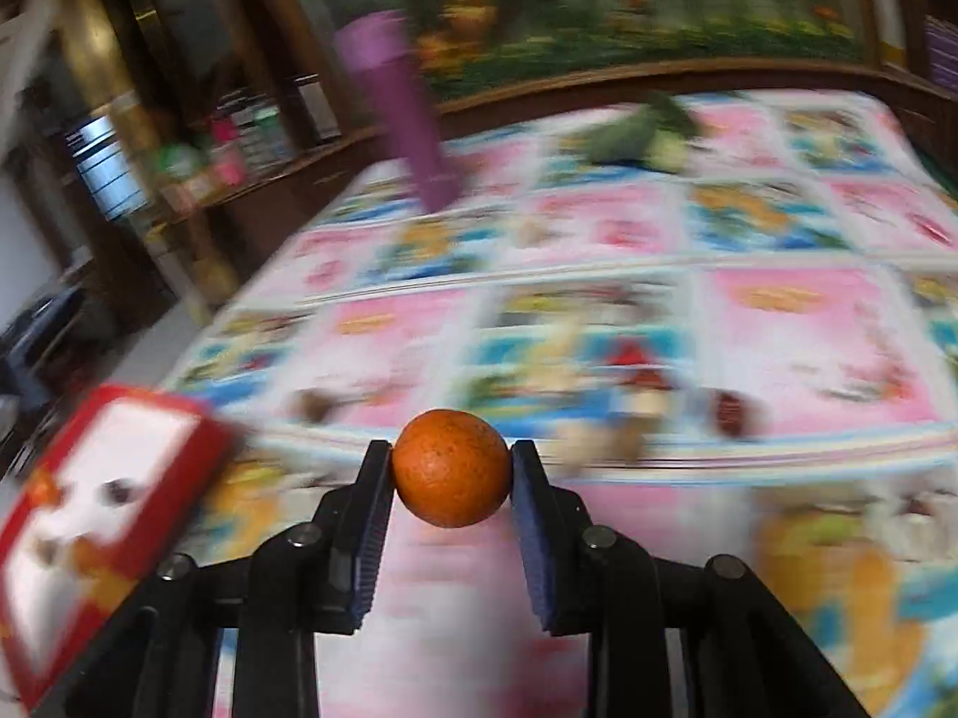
gripper opening for the brown round fruit seen at (451,461): 1.2 inches.
further back: the brown round fruit seen at (451,461) or the purple bottle seen at (376,52): The purple bottle.
